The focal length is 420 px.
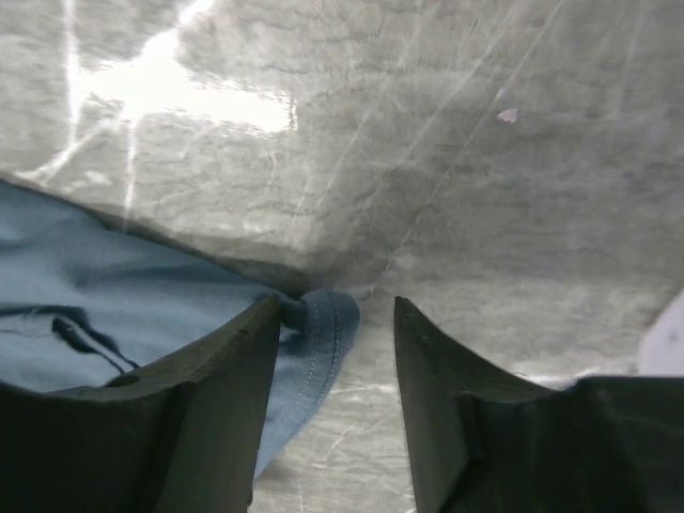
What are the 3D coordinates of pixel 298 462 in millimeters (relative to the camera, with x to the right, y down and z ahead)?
(-34, 135, 272)

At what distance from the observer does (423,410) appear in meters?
0.092

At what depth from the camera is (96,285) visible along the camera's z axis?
0.567 ft

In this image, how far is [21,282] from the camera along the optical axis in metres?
0.176

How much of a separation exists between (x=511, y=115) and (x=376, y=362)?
12.4 cm

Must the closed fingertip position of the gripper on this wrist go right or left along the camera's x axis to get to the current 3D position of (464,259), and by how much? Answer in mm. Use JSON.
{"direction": "right", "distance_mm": 47}

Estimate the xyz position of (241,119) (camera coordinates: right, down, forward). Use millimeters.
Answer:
(-34, -42, 130)

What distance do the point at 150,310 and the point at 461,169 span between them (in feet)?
0.456

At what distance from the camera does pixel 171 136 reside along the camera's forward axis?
0.138 metres

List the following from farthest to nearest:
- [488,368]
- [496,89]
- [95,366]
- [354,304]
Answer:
1. [95,366]
2. [354,304]
3. [496,89]
4. [488,368]

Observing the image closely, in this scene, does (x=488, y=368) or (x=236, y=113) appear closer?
(x=488, y=368)

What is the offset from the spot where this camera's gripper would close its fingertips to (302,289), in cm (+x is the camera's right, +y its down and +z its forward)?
(-1.4, -0.4, 2.4)

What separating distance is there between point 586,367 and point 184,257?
0.575ft

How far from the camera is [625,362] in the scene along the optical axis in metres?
0.175

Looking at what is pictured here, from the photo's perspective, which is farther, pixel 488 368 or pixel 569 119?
pixel 569 119

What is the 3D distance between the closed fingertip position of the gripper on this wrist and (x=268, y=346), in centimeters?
2.9

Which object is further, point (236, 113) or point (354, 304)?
point (354, 304)

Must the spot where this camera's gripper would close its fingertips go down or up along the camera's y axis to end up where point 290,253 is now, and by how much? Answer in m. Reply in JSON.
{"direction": "up", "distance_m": 0.019}

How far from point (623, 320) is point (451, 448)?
130 millimetres

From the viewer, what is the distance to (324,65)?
11.7cm

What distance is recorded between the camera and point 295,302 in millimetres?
161

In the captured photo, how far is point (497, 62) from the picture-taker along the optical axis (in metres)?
0.111

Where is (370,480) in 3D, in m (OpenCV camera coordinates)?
(0.013, 0.149, 0.275)

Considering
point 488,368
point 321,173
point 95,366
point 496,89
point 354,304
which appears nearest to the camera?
point 488,368

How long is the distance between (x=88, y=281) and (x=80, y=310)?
0.022m

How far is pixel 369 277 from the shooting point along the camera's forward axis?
0.164 metres

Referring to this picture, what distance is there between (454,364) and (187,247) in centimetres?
12.1
